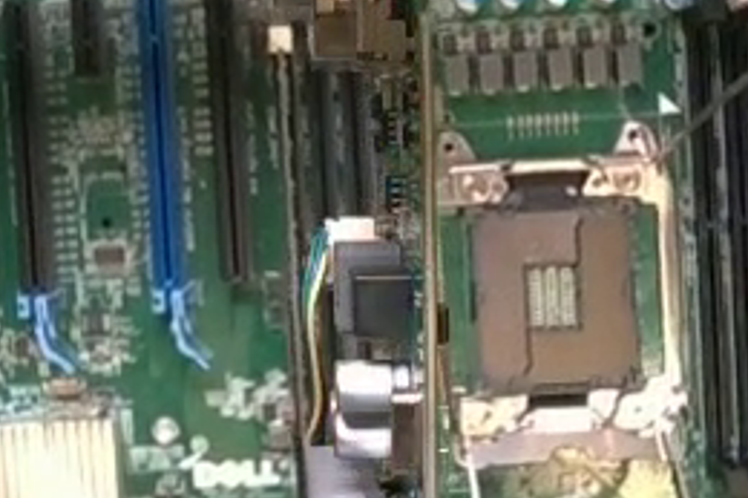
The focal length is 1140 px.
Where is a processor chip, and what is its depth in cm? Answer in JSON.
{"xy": [556, 272], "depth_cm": 34.5}
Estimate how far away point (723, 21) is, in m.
0.33
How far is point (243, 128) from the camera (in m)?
0.35
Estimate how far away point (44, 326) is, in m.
0.34
